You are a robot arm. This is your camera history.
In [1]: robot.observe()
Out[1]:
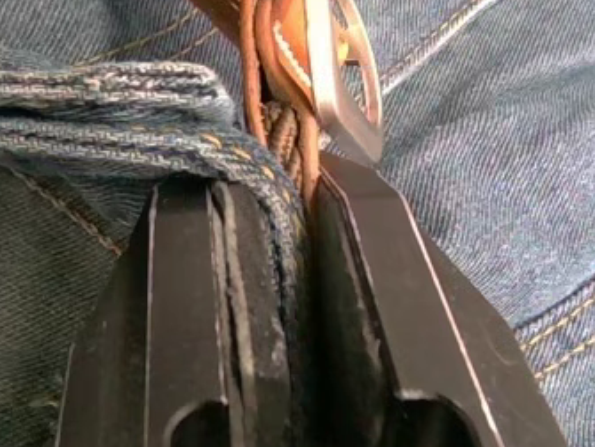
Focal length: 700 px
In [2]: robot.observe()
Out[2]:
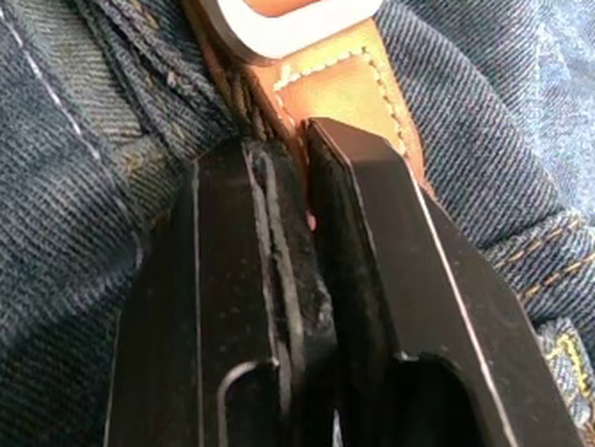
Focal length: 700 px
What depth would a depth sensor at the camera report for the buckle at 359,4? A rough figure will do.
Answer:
110 millimetres
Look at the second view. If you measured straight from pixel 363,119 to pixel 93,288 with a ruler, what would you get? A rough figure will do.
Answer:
48 millimetres
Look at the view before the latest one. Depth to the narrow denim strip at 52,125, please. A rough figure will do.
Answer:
79 millimetres
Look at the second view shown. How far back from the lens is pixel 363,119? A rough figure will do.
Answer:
107 millimetres
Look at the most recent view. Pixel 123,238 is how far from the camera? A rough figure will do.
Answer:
86 millimetres
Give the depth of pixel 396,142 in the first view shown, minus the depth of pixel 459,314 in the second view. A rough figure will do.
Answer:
90 millimetres
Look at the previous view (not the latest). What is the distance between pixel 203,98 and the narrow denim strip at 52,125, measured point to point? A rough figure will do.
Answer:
18 millimetres
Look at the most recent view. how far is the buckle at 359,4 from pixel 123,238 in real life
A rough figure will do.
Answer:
54 millimetres
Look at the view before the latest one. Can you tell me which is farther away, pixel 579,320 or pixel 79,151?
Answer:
pixel 579,320
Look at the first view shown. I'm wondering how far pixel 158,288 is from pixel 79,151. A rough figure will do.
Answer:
24 millimetres
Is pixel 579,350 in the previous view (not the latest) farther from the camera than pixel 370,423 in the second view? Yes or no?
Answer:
yes
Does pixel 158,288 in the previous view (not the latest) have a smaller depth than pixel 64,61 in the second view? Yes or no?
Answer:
yes
